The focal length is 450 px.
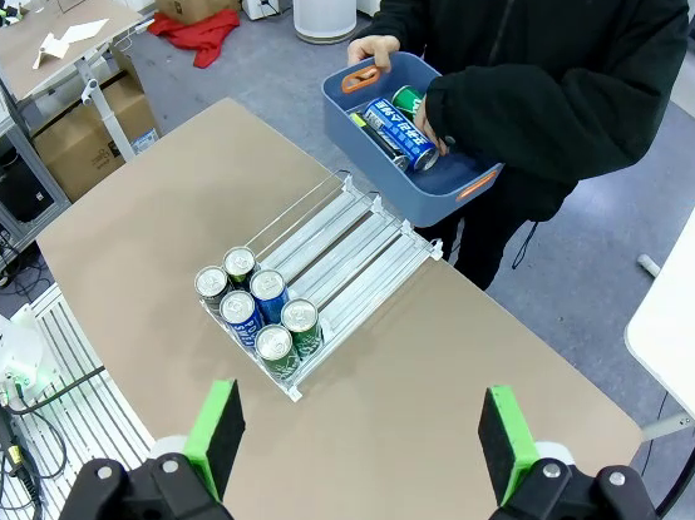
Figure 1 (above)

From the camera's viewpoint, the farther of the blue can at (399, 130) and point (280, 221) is point (280, 221).
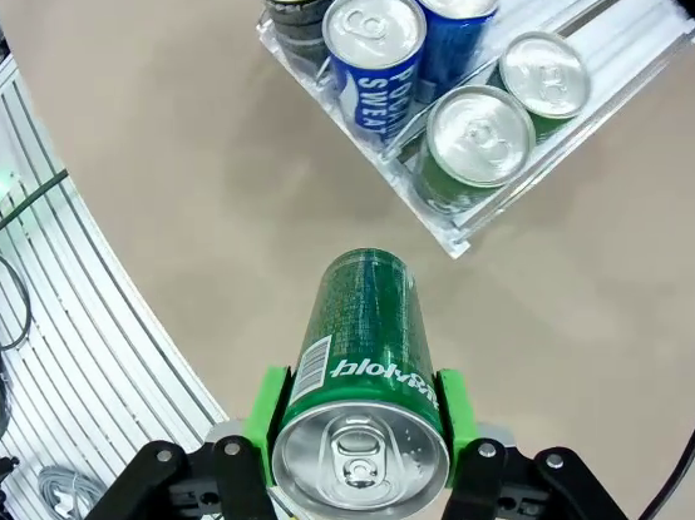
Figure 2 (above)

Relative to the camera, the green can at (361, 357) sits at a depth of 13cm.
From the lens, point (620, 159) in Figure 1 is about 57cm away.
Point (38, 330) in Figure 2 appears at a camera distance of 51cm.
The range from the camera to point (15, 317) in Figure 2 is 51cm.
